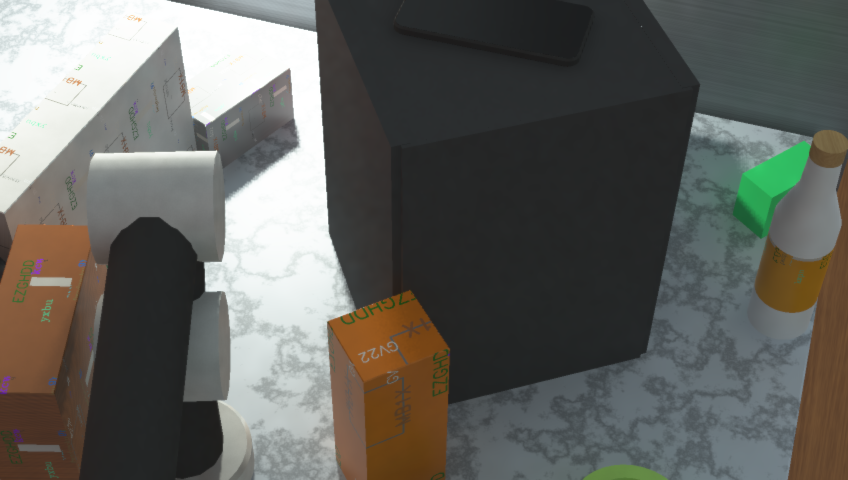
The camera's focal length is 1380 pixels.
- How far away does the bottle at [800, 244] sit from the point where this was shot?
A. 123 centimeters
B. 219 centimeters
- A
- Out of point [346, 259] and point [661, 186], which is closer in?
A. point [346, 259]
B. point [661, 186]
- B
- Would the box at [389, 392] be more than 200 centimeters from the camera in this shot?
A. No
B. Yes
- A
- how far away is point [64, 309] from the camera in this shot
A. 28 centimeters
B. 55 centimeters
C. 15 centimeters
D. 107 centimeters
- D
